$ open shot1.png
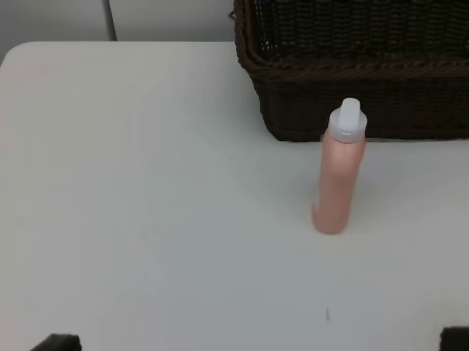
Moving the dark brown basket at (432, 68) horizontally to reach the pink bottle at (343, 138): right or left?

left

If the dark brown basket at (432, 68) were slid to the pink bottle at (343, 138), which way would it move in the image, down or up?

down

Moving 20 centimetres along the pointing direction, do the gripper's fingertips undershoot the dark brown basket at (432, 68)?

Yes

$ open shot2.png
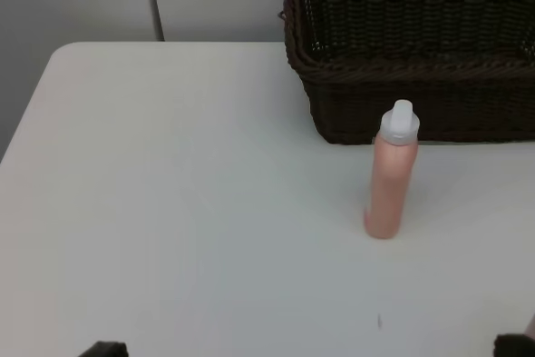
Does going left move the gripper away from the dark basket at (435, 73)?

Yes

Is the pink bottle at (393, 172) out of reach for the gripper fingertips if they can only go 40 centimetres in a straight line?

No

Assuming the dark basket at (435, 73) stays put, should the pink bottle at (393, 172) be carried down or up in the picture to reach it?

up

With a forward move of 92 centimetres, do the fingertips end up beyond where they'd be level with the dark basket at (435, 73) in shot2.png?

Yes

